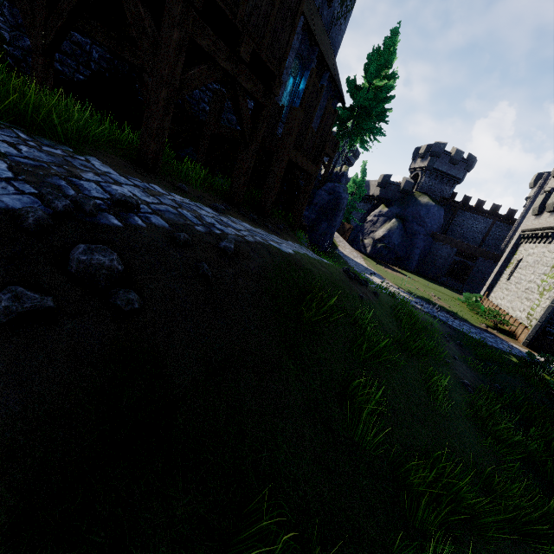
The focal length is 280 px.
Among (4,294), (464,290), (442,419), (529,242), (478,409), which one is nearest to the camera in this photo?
(4,294)

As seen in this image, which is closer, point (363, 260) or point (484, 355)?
point (484, 355)

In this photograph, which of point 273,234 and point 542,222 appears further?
point 542,222

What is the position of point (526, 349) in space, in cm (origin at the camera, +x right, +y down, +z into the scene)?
(1581, 457, 1753)

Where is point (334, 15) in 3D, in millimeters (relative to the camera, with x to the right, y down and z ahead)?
(5286, -24046, 25438)

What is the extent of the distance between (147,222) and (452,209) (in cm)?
4576

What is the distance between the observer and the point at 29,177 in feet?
7.86

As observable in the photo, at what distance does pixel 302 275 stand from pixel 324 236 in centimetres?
2177

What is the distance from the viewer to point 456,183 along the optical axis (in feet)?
133

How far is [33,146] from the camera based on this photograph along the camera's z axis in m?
2.97

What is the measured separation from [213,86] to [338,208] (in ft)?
48.5

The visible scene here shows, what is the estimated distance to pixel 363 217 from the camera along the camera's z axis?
43281mm

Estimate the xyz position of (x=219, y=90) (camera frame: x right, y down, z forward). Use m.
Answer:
(-1.94, -6.27, 9.31)

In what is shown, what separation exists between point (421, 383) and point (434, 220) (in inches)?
1494

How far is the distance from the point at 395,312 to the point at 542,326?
1547 cm

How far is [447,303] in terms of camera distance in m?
23.8

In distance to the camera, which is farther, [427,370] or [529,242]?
[529,242]

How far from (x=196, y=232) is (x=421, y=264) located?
41078 millimetres

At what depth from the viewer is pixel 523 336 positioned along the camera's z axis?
735 inches

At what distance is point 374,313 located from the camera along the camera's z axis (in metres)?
6.95

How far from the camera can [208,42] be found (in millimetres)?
4988

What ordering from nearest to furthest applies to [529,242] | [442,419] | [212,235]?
1. [212,235]
2. [442,419]
3. [529,242]

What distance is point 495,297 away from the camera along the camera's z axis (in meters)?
27.0
